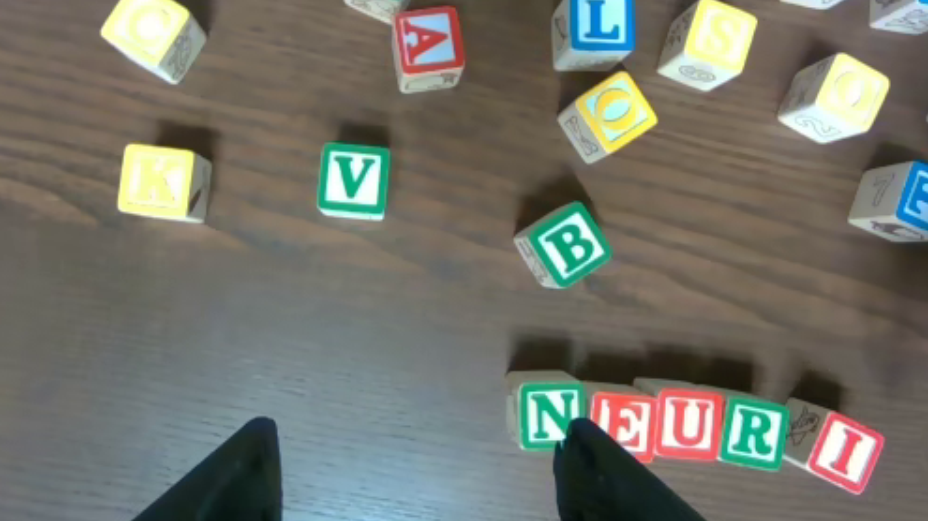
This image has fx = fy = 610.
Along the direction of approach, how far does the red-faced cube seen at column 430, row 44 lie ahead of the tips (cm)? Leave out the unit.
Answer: 21.5
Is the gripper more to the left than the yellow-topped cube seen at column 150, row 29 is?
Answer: Nope
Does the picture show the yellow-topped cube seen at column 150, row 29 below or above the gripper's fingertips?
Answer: Above
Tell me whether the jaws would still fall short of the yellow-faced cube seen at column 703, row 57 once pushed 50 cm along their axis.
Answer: Nope
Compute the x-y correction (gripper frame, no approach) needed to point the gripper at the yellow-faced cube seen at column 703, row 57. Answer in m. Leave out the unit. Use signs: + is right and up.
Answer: (0.136, 0.024)
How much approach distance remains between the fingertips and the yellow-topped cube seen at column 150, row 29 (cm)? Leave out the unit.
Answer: 21.0
